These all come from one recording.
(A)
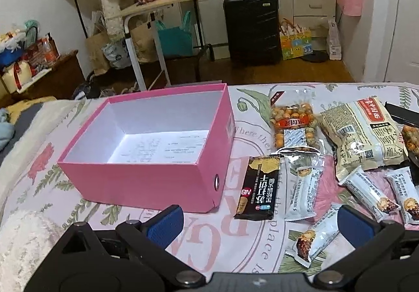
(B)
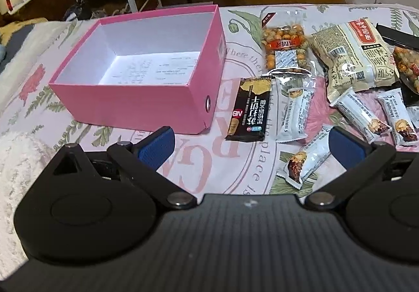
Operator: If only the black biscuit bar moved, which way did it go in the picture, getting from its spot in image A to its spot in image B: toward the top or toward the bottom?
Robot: toward the top
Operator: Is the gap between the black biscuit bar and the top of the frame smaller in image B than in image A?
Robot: yes
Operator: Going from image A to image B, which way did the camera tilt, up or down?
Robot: down
